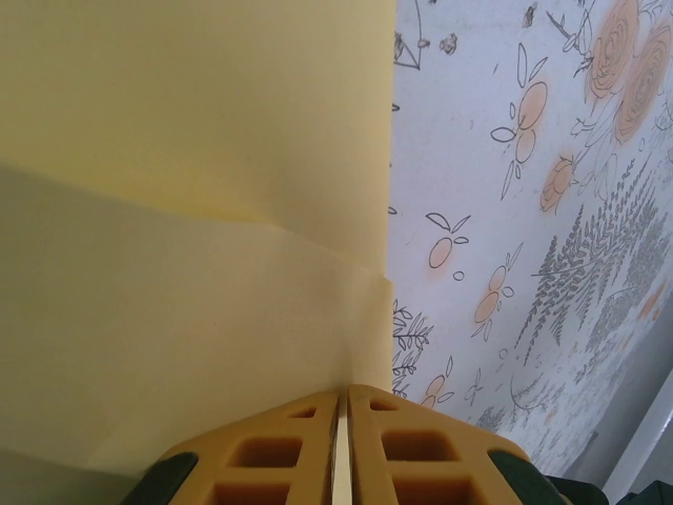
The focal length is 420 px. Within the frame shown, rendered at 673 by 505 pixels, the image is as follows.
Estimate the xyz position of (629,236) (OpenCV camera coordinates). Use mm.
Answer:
(164, -9, 226)

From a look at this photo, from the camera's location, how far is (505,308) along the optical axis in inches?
5.61

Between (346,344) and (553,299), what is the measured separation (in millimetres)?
131

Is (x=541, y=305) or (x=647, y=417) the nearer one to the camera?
(x=541, y=305)

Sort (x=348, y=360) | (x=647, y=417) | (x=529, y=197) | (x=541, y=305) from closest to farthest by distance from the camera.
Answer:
(x=348, y=360), (x=529, y=197), (x=541, y=305), (x=647, y=417)

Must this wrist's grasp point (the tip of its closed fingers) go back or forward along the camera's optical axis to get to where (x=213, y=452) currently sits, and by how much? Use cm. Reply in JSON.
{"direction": "back", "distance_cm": 3.0}

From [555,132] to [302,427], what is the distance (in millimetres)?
102

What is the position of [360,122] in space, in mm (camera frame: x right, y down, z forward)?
(4, -20, 65)

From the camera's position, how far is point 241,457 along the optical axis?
66mm

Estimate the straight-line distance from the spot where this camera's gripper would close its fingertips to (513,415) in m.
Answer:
0.158

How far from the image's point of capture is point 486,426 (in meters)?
0.188

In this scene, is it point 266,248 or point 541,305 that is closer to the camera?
point 266,248

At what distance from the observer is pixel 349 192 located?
0.227ft

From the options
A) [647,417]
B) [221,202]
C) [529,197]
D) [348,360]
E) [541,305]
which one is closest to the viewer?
[221,202]

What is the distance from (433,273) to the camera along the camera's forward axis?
10.0 cm

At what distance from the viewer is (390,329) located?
93 millimetres

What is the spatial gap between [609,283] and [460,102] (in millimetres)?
216

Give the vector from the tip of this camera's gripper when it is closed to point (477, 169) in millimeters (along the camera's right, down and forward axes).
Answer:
(32, -54, 1)

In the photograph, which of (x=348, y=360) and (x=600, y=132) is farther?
(x=600, y=132)

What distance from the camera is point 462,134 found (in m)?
0.085

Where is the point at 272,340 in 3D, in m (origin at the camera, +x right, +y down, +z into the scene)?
(-0.010, 0.015, 0.071)

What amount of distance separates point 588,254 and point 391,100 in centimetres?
16.1

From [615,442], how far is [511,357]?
615mm

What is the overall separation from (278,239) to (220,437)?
0.115 ft

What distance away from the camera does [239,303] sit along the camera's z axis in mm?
63

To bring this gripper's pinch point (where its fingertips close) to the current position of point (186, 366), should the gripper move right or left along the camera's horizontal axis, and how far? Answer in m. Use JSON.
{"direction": "left", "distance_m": 0.023}

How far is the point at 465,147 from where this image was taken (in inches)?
3.46
